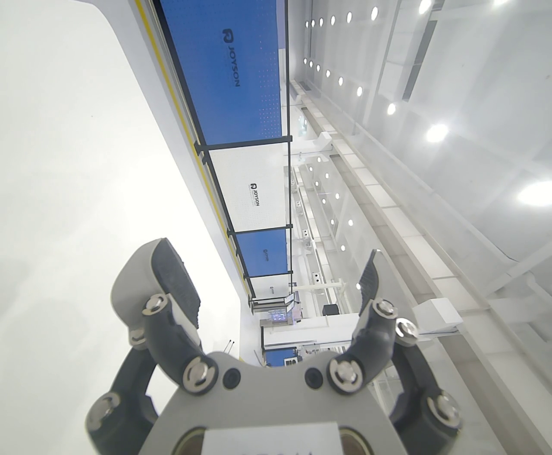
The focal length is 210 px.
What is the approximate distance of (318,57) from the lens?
6586 millimetres

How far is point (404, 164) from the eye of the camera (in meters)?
3.964

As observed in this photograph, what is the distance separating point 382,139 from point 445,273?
315.6 centimetres

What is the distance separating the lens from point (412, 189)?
12.608 feet

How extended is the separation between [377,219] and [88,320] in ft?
16.806

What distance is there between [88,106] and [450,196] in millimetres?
4343

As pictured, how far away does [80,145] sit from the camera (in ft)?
0.727

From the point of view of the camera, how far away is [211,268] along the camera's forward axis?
620mm

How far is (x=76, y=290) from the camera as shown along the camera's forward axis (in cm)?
20.3

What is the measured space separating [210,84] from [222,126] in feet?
1.203

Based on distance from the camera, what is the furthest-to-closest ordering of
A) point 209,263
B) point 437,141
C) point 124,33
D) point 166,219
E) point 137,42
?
point 437,141 → point 137,42 → point 124,33 → point 209,263 → point 166,219

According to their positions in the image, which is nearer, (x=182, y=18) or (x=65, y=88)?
(x=65, y=88)

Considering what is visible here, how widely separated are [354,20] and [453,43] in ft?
11.311

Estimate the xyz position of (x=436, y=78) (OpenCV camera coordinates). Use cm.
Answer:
(267.8, -265.8, 308.4)

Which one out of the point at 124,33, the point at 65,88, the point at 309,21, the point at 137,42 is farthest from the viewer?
the point at 309,21

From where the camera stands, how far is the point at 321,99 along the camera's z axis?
6695 mm

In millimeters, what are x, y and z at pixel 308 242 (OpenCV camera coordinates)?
(1161, 77, 6264)

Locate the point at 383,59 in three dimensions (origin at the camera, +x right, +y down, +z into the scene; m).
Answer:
(2.365, -3.890, 4.078)

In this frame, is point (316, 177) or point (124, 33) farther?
point (316, 177)

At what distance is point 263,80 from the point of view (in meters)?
1.826

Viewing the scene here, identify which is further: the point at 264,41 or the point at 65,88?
the point at 264,41

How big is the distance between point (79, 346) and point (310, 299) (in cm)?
575.1

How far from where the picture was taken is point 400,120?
154.78 inches
